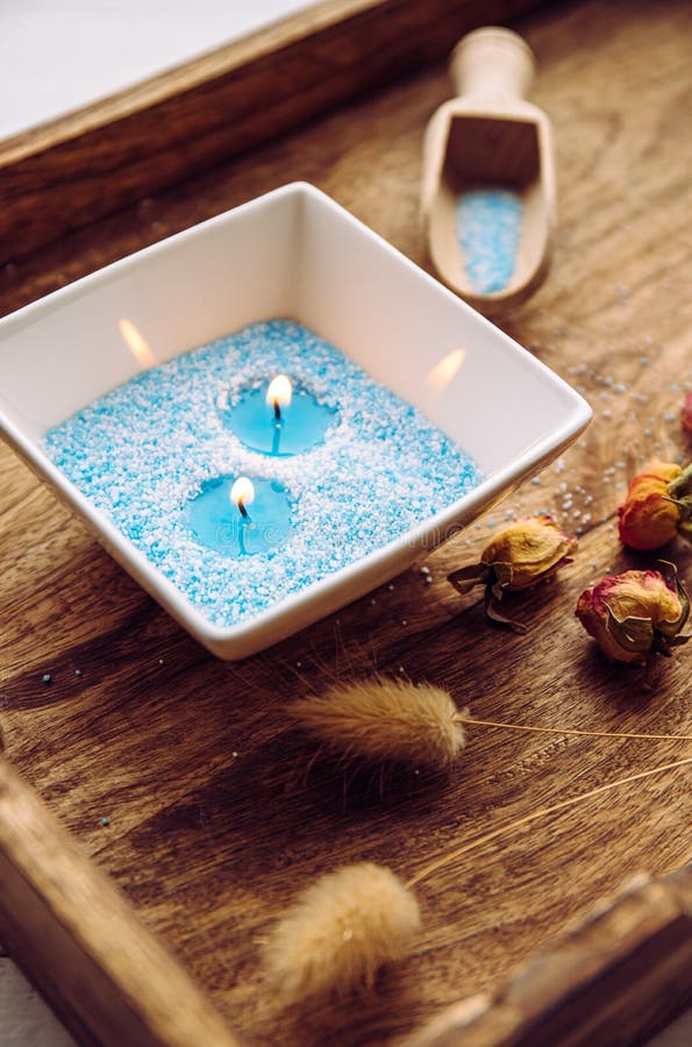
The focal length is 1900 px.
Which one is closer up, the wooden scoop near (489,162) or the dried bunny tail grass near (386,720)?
The dried bunny tail grass
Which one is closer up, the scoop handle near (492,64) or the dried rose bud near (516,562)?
The dried rose bud
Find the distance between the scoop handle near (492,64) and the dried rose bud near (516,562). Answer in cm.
Approximately 19.0 cm
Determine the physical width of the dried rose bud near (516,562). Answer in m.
Approximately 0.016 m
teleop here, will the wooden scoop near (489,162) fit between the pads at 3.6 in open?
Yes
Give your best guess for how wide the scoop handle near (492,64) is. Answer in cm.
Approximately 2.4 cm
